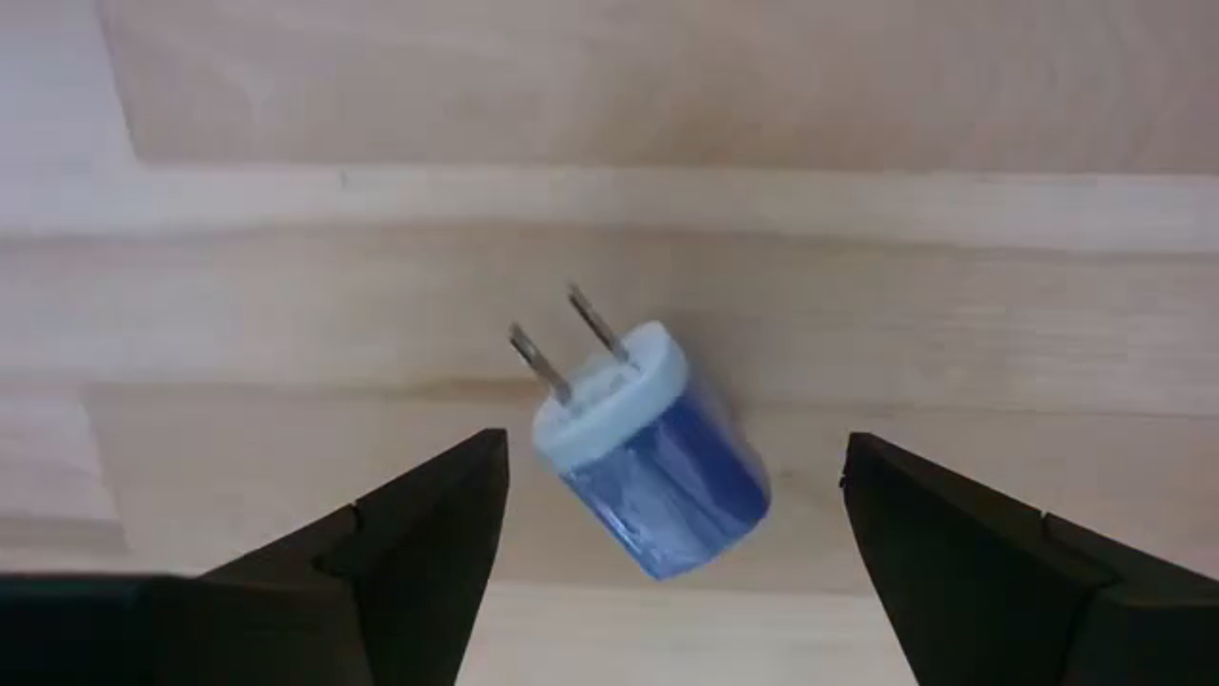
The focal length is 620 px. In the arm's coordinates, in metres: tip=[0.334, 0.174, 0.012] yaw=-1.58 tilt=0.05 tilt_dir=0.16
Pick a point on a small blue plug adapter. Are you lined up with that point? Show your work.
Small blue plug adapter: pixel (646, 458)
Spot straight below the gripper: (672, 456)
Offset right in the image ≈ -0.005 m
Offset up in the image ≈ 0.006 m
Image right, in the arm's axes = (cos(yaw), sin(yaw)) = (cos(-1.58), sin(-1.58)) = (-0.009, -1.000)
Image up, in the arm's axes = (-sin(yaw), cos(yaw)) = (1.000, -0.009)
Move = offset right * image right + offset up * image up = -0.005 * (-0.009, -1.000) + 0.006 * (1.000, -0.009) = (0.006, 0.005) m
Goal = tip + move = (0.334, 0.174) + (0.006, 0.005) = (0.340, 0.179) m
Distance to move = sqrt(0.006^2 + 0.005^2) = 0.008 m
Lined up (within 0.02 m)? 0.008 < 0.02, so yes
